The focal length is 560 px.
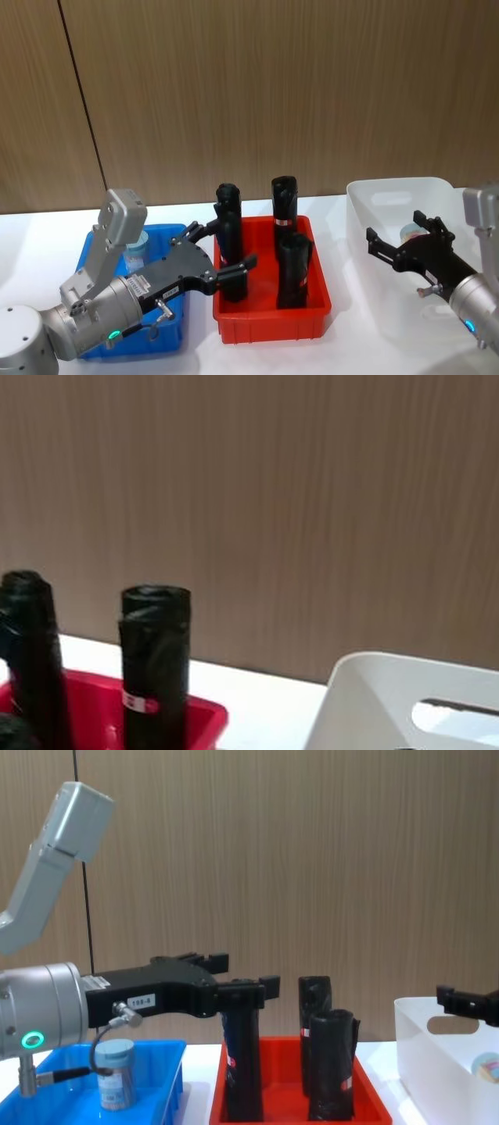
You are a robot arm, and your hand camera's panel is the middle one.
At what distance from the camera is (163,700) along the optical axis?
36.8cm

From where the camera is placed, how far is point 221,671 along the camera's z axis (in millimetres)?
588

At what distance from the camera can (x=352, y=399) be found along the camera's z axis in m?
0.464

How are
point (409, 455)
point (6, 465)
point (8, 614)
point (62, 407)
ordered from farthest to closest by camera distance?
point (6, 465), point (62, 407), point (409, 455), point (8, 614)

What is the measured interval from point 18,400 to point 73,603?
0.715 feet

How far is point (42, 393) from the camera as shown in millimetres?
551

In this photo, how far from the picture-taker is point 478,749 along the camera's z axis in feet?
1.278

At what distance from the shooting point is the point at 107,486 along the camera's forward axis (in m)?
0.564

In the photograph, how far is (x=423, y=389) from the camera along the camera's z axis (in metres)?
0.444

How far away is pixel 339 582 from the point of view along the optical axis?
0.522 meters

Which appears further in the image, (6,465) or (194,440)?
(6,465)

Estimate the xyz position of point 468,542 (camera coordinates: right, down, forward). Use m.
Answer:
(0.189, -0.017, 0.473)

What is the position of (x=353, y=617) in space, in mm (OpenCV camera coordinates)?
(101, 53, 531)

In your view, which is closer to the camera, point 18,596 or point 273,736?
point 18,596

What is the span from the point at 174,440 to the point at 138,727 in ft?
0.894

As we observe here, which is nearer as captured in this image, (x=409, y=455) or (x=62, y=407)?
(x=409, y=455)

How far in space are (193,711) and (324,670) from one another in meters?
0.194

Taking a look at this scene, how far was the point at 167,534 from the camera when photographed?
56.2cm

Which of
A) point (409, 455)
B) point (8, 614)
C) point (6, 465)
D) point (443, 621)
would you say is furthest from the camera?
point (6, 465)

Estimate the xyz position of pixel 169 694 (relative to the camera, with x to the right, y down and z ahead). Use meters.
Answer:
(-0.054, 0.089, 0.369)

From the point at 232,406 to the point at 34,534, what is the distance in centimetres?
27.0

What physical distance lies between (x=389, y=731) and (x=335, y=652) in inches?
5.85

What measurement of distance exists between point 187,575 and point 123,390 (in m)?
0.185
